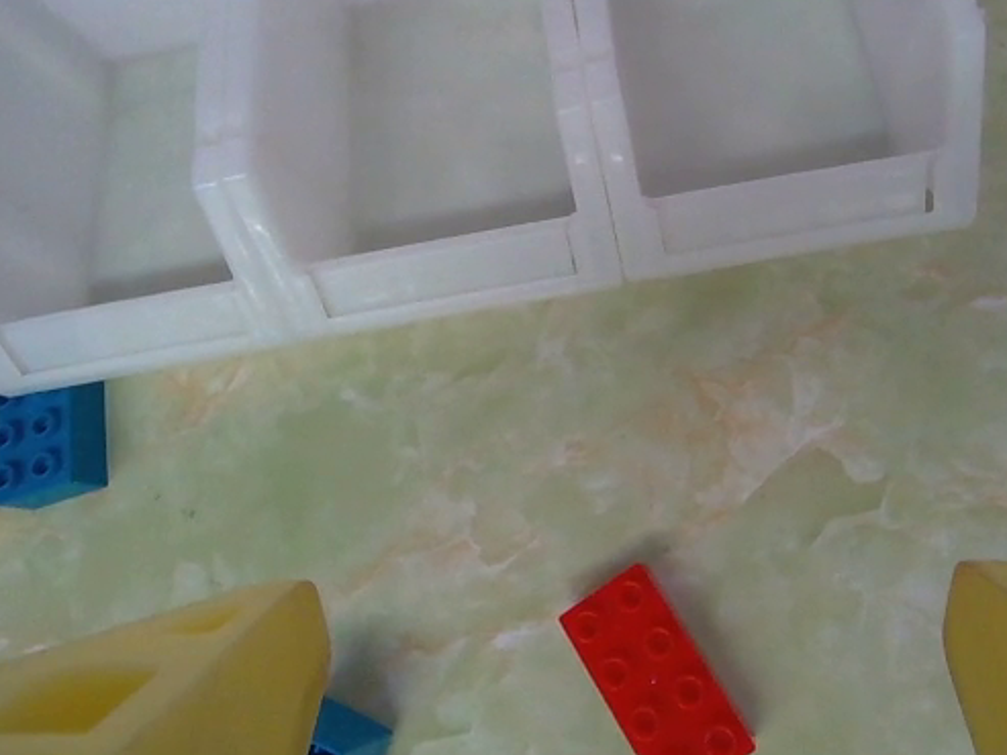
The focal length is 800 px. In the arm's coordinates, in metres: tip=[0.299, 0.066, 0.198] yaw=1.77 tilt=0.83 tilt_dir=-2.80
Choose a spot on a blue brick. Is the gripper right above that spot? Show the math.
Blue brick: at (48, 445)
Where the gripper would land: (718, 612)
Error right in the picture ≈ -0.247 m
Error up in the picture ≈ 0.062 m
Picture right, in the arm's axes = (cos(yaw), sin(yaw)) = (cos(1.77), sin(1.77)) = (-0.198, 0.980)
Picture up, in the arm's axes = (-sin(yaw), cos(yaw)) = (-0.980, -0.198)
Move = error right × picture right + error up × picture up = -0.247 × (-0.198, 0.980) + 0.062 × (-0.980, -0.198) = (-0.012, -0.254) m
New position = tip + move = (0.299, 0.066) + (-0.012, -0.254) = (0.287, -0.188) m
Length of the move = √((-0.012)² + (-0.254)²) = 0.254 m
Lined up (within 0.02 m)? 0.254 ≥ 0.02, so no
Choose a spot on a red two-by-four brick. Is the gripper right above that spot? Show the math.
Red two-by-four brick: at (658, 666)
Where the gripper would land: (718, 612)
Error right in the picture ≈ -0.017 m
Error up in the picture ≈ -0.015 m
Picture right, in the arm's axes = (cos(yaw), sin(yaw)) = (cos(1.77), sin(1.77)) = (-0.198, 0.980)
Picture up, in the arm's axes = (-sin(yaw), cos(yaw)) = (-0.980, -0.198)
Move = error right × picture right + error up × picture up = -0.017 × (-0.198, 0.980) + (-0.015) × (-0.980, -0.198) = (0.018, -0.014) m
New position = tip + move = (0.299, 0.066) + (0.018, -0.014) = (0.317, 0.052) m
Length of the move = √(0.018² + (-0.014)²) = 0.023 m
Lined up (within 0.02 m)? 0.023 ≥ 0.02, so no
